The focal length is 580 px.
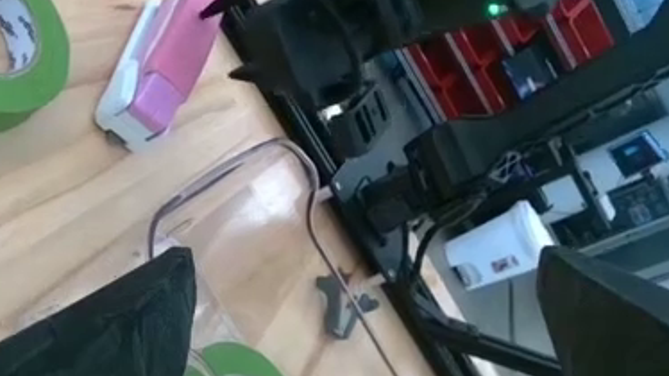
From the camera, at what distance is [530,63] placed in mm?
4196

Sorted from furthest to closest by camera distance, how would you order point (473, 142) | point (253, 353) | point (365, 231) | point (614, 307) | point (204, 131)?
1. point (365, 231)
2. point (473, 142)
3. point (204, 131)
4. point (253, 353)
5. point (614, 307)

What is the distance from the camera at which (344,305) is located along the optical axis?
1.660ft

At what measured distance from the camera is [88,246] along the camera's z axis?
0.32m

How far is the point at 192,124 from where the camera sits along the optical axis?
453 mm

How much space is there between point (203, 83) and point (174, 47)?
0.12 meters

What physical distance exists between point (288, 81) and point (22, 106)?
0.14 metres

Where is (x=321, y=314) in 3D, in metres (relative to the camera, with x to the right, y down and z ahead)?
(-0.012, 0.107, 0.497)

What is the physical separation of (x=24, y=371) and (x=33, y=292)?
0.24m

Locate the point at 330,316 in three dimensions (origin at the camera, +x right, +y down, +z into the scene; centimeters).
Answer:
(-0.4, 10.9, 49.6)

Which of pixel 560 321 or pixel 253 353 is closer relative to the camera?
pixel 560 321

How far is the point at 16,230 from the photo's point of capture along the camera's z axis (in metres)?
0.28

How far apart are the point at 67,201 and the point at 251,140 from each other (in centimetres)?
22.5

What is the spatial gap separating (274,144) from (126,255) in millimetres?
246

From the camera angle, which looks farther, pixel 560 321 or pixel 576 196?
pixel 576 196

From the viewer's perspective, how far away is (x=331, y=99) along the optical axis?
0.30 m

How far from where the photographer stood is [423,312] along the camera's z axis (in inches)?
24.65

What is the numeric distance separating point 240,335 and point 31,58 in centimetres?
21.7

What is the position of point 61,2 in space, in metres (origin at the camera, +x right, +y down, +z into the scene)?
(-0.184, -0.125, 0.382)

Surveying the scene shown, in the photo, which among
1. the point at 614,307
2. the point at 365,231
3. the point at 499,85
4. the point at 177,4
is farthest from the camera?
the point at 499,85

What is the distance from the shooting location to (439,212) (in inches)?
23.21

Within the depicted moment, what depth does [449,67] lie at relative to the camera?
4.53m

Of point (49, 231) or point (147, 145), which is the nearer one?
point (49, 231)
